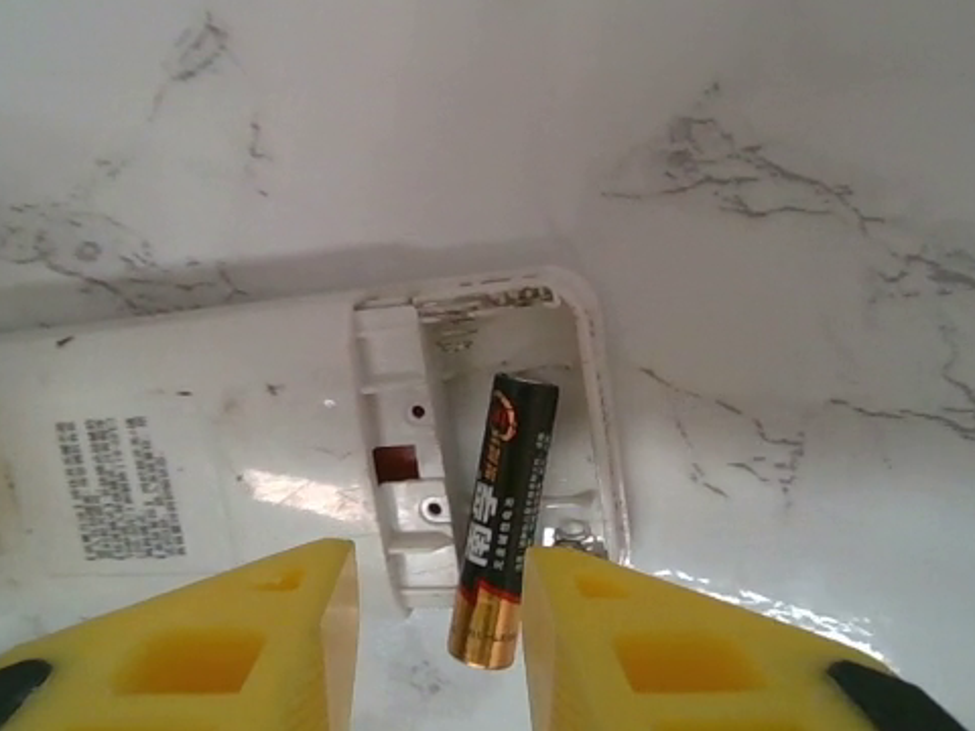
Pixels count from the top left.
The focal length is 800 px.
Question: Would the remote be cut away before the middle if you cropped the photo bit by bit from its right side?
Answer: No

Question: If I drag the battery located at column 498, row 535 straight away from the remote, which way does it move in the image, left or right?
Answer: Right

